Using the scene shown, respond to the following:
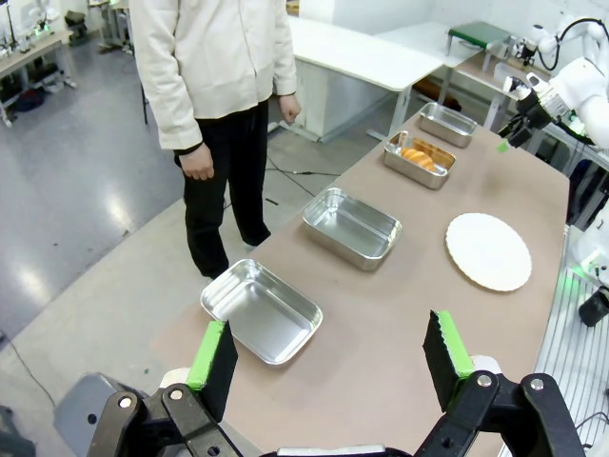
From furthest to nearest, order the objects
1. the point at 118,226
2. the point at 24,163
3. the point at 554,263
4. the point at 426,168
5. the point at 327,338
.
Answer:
the point at 24,163 → the point at 118,226 → the point at 426,168 → the point at 554,263 → the point at 327,338

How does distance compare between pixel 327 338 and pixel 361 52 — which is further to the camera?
pixel 361 52

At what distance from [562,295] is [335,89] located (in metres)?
1.899

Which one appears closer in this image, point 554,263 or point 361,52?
point 554,263

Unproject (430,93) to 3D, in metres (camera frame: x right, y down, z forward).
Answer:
(1.141, -1.263, 2.805)

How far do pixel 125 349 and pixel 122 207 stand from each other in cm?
95.3

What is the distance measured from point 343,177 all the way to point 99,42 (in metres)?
5.586

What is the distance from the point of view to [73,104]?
2.863 meters

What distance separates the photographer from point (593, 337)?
71.8cm

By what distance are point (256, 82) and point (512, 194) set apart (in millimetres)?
802

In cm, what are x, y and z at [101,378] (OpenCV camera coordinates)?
(-62.6, 44.6, 87.0)

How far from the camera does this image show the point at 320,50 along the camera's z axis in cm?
147.7

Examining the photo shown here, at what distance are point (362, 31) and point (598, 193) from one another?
1.923 metres

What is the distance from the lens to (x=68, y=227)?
181.4cm

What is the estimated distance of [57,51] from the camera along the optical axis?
3.182 meters

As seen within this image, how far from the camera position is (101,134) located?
2468 mm

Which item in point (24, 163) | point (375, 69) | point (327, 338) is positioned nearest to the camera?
point (327, 338)

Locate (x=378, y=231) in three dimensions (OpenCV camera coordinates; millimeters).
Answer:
(155, -4, 711)

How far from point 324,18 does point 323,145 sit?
906 mm

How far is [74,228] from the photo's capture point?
181.3 centimetres

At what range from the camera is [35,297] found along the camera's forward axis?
147.5 centimetres

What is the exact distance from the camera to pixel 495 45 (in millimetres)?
1634

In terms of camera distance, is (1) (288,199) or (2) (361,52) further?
(1) (288,199)
